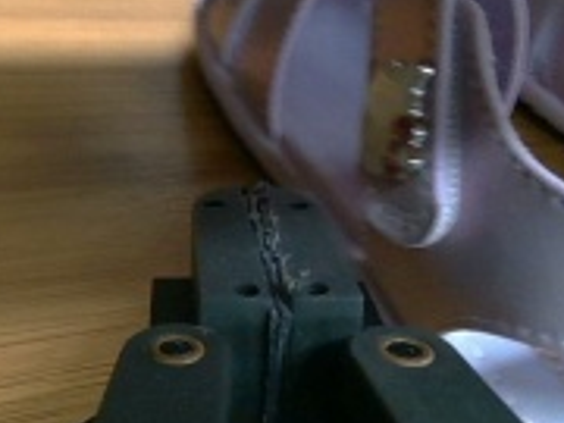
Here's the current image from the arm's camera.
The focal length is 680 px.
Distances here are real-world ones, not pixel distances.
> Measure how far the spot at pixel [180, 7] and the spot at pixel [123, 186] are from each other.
About 7.7 cm apart.
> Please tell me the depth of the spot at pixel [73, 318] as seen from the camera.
It's about 11.4 cm away.
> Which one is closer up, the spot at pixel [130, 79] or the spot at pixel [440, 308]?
I'd say the spot at pixel [440, 308].
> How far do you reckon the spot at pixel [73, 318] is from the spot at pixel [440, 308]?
~6.0 cm
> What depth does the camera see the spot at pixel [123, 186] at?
The depth is 14.0 cm.
